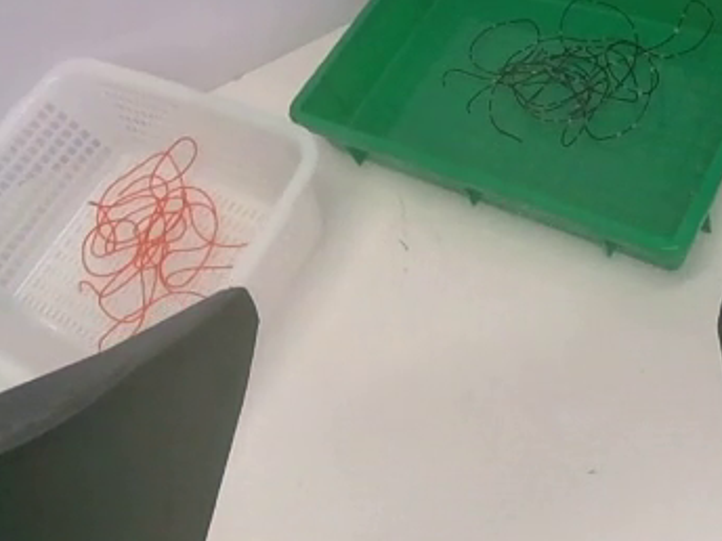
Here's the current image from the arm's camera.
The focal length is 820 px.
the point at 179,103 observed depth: 29.6 in
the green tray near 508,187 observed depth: 23.6 in
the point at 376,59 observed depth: 30.6 in
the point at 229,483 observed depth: 25.8 in
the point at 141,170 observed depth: 33.9 in
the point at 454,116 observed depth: 28.6 in
